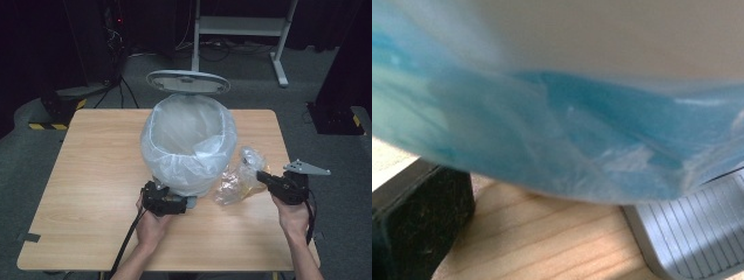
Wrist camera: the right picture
Can you tell how much farther the camera is from pixel (702, 272) than from pixel (424, 201)? I need it in mm.
=> 22
The ribbed grey pedal @ (709, 227) is less than 50 mm from camera, true? Answer yes or no.
=> No.
Could you estimate how far pixel (565, 137) is from the camera? I need it in mm.
=> 90
What's the distance to pixel (431, 127) from the camera position? I need it in mm.
=> 92
Work out how far the ribbed grey pedal @ (709, 227) is from pixel (545, 260). I need it in mm.
=> 55
